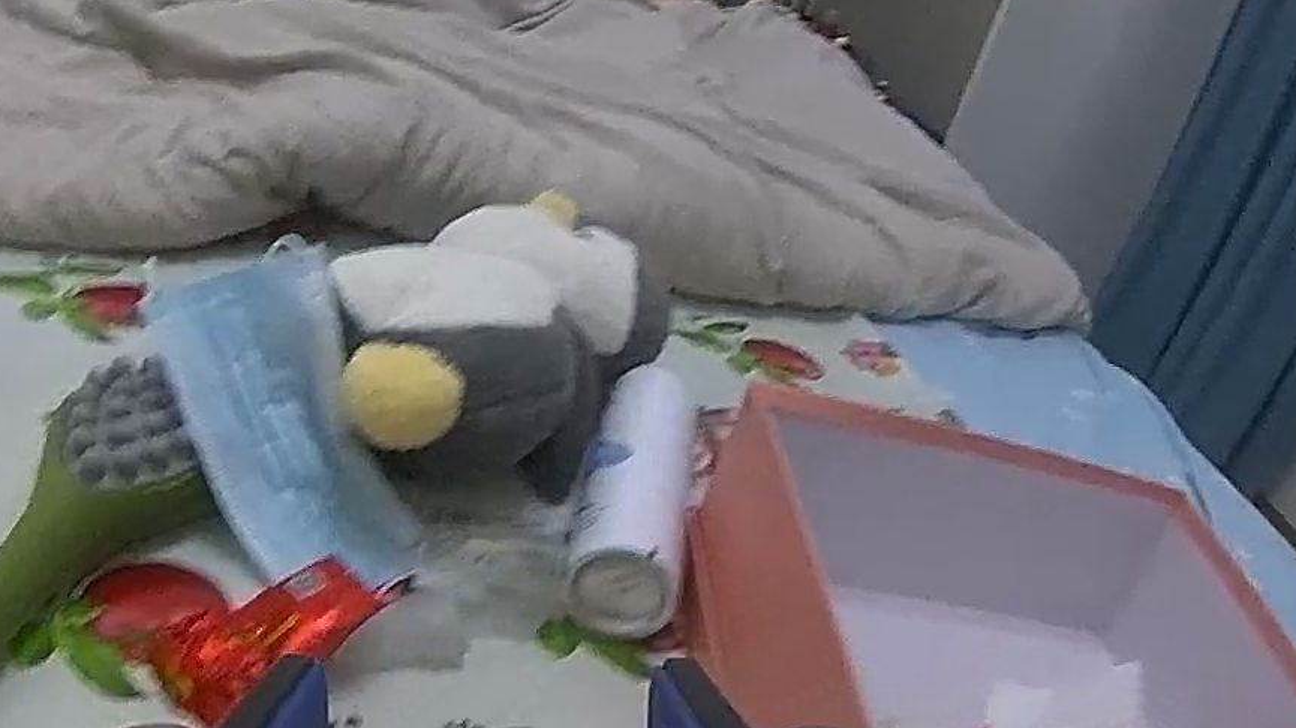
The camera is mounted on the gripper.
**To put the yellow pompom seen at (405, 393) at the image centre by sliding the object itself, should it move right or left?**
Right

**Suppose the white textured cloth seen at (197, 81) gets flicked horizontally so it leaves the picture as soon as possible. Does it go right or left?**
Left

**Is there more horizontal room between the white textured cloth seen at (197, 81) and the right edge of the photo than between it and the left edge?**
Yes

